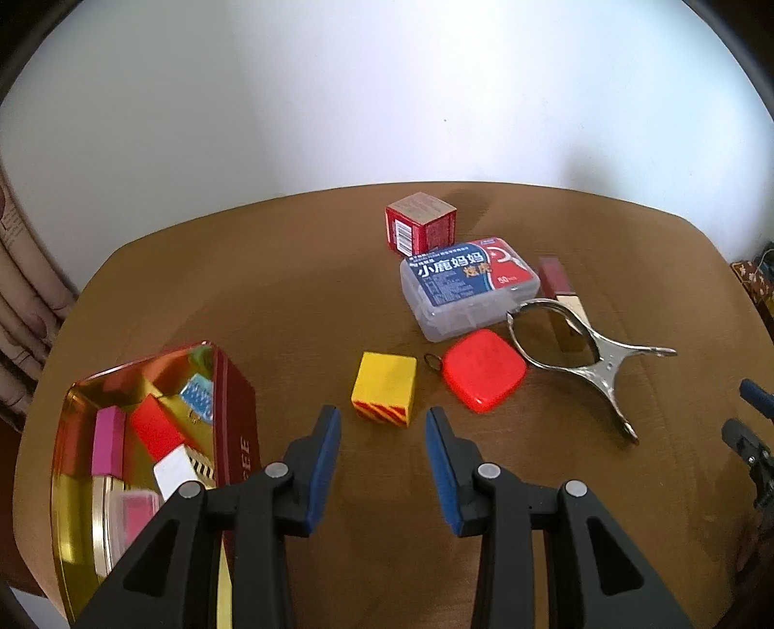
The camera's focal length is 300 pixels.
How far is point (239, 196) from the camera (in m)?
0.39
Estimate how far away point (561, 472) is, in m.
0.15
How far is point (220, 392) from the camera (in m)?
0.14
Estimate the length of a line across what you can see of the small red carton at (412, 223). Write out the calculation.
Physical size ≈ 6.3 cm
Endpoints: (386, 229), (456, 215)
Size in the image = √((456 − 386)² + (229 − 215)²) = 71 px
